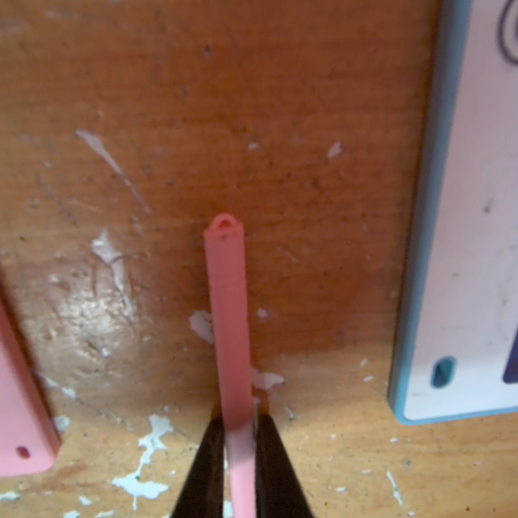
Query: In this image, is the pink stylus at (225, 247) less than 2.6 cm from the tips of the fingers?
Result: No.
